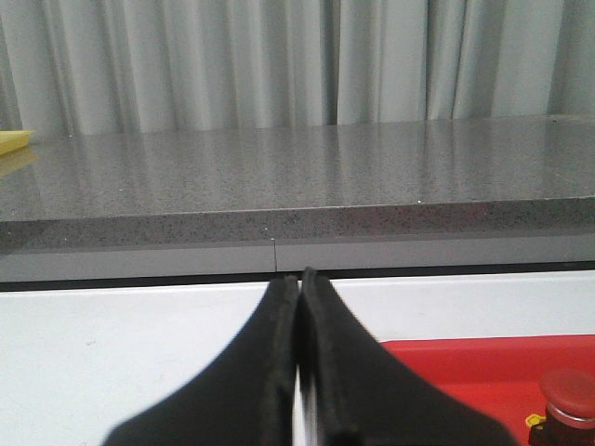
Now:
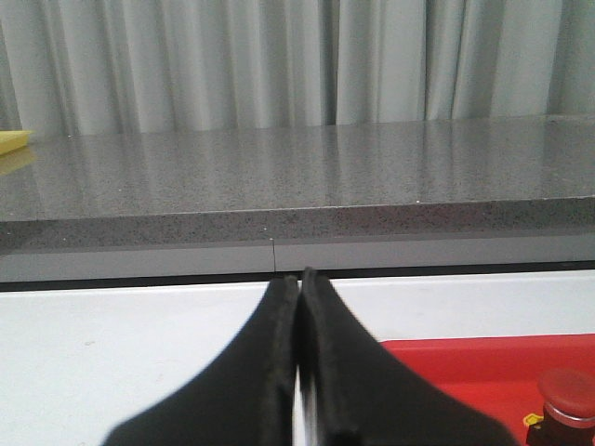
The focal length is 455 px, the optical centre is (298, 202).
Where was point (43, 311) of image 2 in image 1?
[44, 311]
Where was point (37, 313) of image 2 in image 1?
[38, 313]
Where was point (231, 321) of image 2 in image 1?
[233, 322]
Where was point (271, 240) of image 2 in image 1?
[273, 240]
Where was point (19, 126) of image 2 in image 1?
[20, 126]
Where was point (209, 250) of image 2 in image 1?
[210, 250]
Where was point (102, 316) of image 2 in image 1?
[103, 316]
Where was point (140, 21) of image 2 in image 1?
[141, 21]
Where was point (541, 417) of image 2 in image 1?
[543, 418]
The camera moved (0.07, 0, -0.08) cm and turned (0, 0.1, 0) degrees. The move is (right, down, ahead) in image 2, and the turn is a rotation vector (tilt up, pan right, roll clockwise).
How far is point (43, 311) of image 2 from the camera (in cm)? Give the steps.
In image 1: (44, 311)
Lens distortion: small
With the camera's turn undone = (44, 311) rotated by (0, -0.1, 0) degrees = (43, 311)
Parallax in x = 43 - 43 = 0 px, too small to triangulate
Depth ~ 54.2 cm
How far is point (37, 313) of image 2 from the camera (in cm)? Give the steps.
In image 1: (38, 313)
Lens distortion: small
With the camera's turn undone = (38, 313) rotated by (0, -0.1, 0) degrees = (37, 313)
Parallax in x = 37 - 37 = 0 px, too small to triangulate
Depth ~ 53.8 cm
